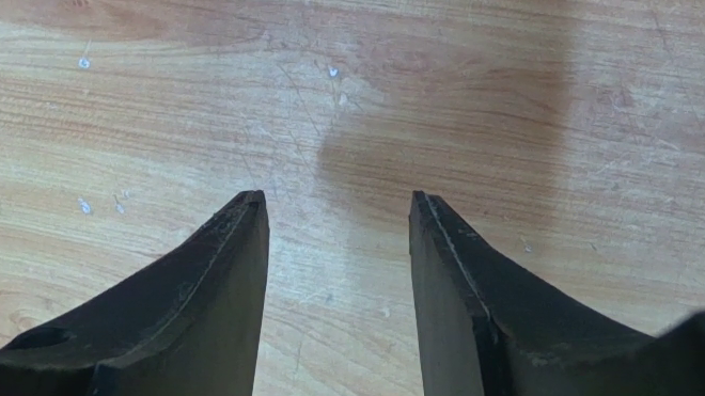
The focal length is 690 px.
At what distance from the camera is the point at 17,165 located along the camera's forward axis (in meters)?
0.194

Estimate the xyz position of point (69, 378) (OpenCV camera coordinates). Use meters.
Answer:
(-0.019, 0.012, 0.046)

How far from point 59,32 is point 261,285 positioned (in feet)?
0.311

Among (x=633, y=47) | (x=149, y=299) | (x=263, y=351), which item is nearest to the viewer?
(x=149, y=299)

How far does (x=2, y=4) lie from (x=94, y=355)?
150 mm

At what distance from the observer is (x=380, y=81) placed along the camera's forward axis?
0.163 m

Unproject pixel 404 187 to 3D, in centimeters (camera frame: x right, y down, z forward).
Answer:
(1.3, -0.3, 16.9)

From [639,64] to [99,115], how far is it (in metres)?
0.135

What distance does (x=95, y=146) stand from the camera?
0.186 metres

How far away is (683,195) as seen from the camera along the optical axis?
0.507 feet

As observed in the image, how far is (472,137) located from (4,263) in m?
0.143

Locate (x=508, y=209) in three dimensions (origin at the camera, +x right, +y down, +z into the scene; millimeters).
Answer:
(37, 2, 165)

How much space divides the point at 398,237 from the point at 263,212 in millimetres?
44

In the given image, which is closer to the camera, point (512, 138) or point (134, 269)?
point (512, 138)

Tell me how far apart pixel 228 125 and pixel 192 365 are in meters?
0.103

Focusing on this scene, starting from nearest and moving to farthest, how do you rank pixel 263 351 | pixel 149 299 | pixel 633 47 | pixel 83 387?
pixel 83 387 < pixel 149 299 < pixel 633 47 < pixel 263 351

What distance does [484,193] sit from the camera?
0.541 feet

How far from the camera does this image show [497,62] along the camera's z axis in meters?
0.155

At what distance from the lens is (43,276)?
7.98 inches

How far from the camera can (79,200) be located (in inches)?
7.58

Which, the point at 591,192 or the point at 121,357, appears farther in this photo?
the point at 591,192

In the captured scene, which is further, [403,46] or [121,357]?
[403,46]

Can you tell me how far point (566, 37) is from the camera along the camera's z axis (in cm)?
15.0
